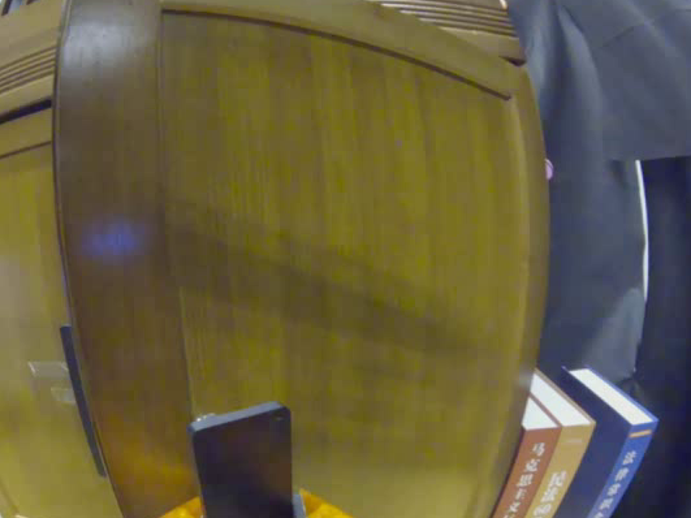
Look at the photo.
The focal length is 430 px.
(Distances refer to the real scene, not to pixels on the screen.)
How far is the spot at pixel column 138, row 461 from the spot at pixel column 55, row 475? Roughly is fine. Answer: About 30 centimetres
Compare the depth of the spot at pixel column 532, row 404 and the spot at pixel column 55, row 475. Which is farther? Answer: The spot at pixel column 532, row 404
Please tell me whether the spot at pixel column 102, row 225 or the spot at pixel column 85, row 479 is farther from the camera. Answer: The spot at pixel column 85, row 479
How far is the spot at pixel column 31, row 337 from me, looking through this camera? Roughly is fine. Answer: About 27 centimetres
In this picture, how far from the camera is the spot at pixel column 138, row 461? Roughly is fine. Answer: About 13 centimetres
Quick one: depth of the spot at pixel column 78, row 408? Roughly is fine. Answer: About 27 centimetres
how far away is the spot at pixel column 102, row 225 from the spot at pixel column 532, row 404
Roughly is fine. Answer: About 44 centimetres
